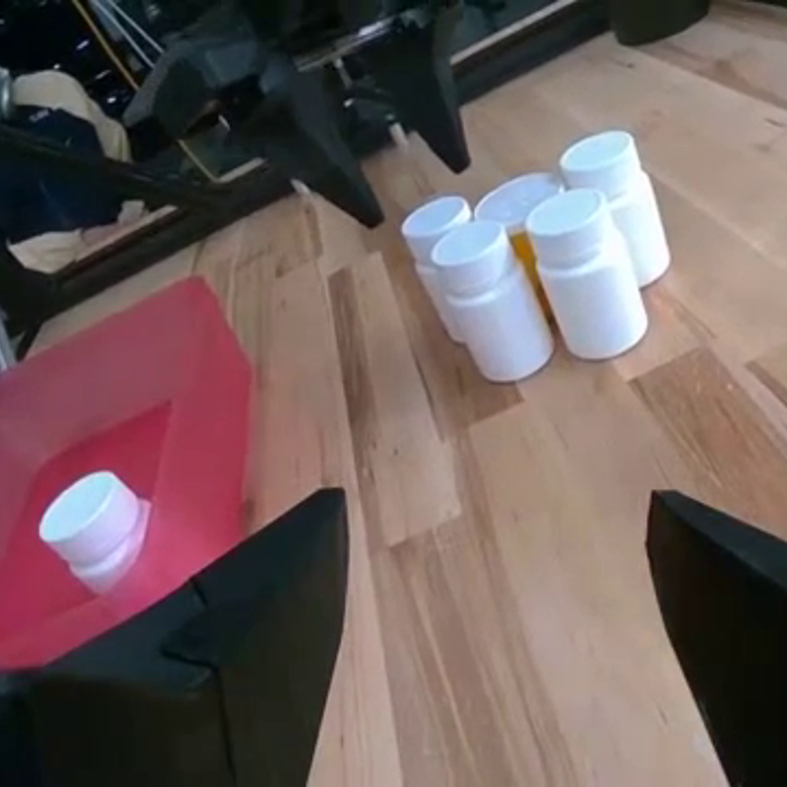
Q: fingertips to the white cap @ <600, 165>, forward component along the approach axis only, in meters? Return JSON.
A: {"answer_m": 0.24}
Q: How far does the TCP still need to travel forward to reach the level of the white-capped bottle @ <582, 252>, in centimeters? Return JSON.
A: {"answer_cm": 20}
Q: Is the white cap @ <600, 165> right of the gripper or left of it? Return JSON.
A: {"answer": "right"}
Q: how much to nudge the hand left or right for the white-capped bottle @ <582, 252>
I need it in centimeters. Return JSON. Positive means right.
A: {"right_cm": 5}
